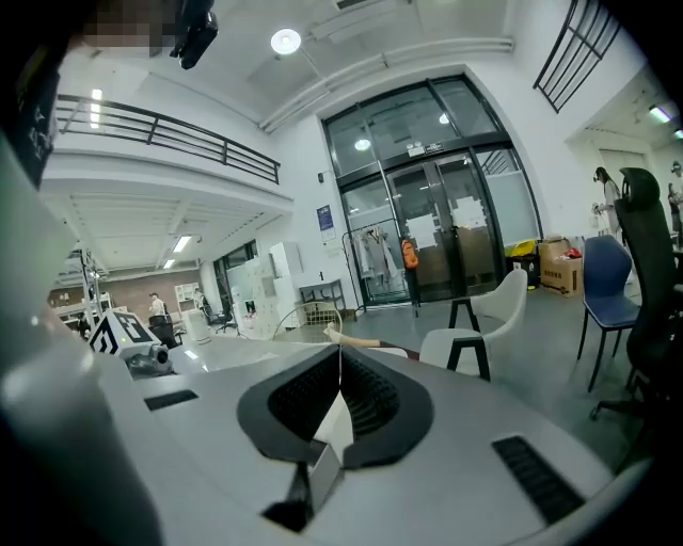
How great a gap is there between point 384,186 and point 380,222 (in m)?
0.692

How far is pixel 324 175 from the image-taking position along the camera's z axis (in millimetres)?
2854

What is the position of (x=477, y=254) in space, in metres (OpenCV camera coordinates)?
(2.206, -0.225, 2.192)

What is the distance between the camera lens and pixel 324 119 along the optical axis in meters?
2.996

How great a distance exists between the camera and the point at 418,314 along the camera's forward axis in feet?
7.476

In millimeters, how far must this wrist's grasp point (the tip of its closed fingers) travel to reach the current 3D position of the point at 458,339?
667

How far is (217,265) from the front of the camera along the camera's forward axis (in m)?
4.689

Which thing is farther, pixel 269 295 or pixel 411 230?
pixel 269 295

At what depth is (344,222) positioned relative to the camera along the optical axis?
2.964m

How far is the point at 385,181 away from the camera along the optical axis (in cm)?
263.6

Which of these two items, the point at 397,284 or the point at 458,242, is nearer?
the point at 458,242

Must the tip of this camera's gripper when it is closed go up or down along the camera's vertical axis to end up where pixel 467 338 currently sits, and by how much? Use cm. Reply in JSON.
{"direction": "down", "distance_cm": 22.0}

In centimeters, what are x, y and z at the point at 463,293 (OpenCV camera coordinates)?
(204.9, 43.6, 235.1)

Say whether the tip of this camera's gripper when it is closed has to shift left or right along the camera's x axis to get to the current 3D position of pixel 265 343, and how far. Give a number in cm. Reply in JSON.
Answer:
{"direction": "left", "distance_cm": 32.0}

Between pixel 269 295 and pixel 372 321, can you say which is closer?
pixel 372 321

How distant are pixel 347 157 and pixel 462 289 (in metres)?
3.335

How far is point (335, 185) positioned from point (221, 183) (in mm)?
1988

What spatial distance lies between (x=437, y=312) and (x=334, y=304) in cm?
168.4

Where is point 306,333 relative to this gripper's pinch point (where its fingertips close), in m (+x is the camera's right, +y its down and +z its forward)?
(-0.597, 1.052, 2.488)

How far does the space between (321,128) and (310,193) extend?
1613mm

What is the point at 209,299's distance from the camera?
4.520 metres

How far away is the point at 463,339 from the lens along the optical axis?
51.5 centimetres

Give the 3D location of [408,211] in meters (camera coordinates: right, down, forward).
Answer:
(1.134, -0.976, 2.604)

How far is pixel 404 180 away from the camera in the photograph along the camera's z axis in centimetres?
254.8

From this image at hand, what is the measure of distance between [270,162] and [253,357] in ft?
12.959
